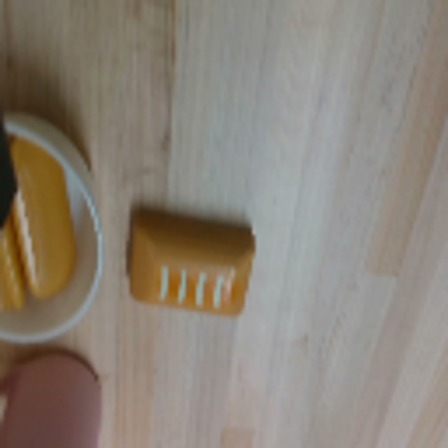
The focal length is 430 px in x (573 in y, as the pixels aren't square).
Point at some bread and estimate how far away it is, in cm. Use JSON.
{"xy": [194, 264], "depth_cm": 32.4}
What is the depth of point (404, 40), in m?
0.291
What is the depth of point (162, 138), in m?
0.306
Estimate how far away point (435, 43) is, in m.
0.293
